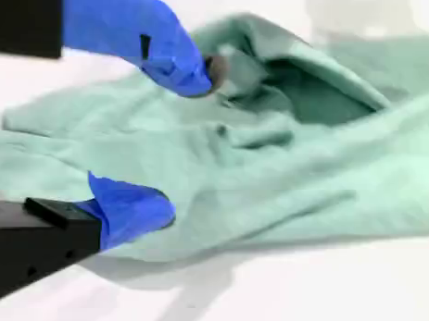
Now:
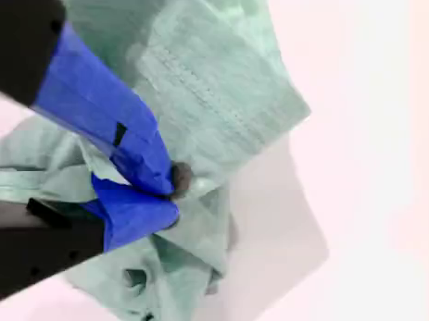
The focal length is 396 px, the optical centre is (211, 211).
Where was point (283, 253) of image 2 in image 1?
[318, 317]
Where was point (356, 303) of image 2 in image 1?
out of view
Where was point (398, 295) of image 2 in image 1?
out of view
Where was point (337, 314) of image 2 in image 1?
out of view
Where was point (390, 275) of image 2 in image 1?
out of view
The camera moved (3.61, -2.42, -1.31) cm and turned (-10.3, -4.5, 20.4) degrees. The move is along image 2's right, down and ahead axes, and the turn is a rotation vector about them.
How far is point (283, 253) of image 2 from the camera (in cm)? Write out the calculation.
In image 1: (318, 317)
Lens distortion: too large to triangulate
Depth by eye ≈ 19.1 cm
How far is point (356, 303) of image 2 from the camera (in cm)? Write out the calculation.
In image 1: out of view, so can't triangulate
Depth by eye ≈ 17.1 cm
